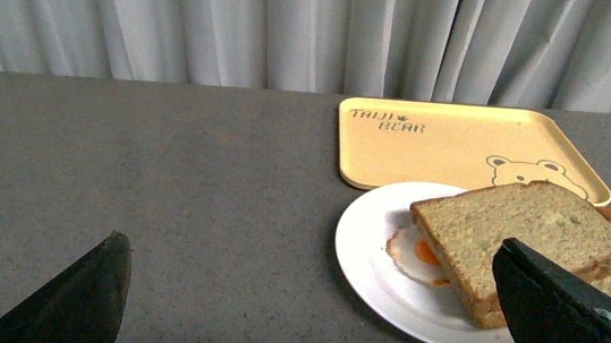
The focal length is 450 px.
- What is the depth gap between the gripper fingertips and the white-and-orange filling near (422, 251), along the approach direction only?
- 0.234 m
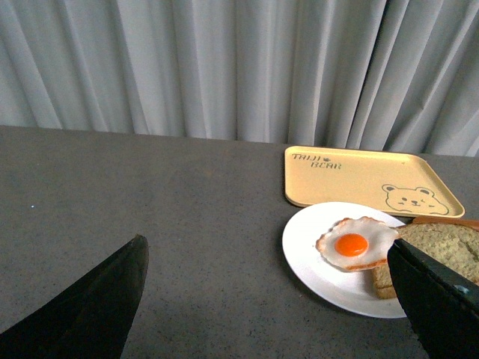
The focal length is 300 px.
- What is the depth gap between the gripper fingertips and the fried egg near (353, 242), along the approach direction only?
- 0.237 m
